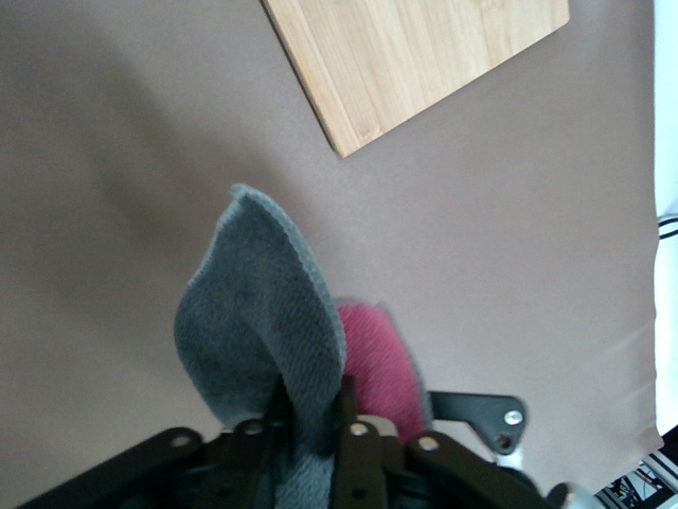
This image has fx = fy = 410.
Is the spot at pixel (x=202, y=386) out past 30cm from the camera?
Nope

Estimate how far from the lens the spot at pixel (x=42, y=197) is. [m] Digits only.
0.287

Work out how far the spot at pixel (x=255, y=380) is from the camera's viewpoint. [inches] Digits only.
6.1

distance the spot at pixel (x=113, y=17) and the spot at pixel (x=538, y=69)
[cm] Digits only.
35.2

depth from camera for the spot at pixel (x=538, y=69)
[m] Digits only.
0.382

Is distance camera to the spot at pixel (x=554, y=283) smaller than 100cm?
Yep

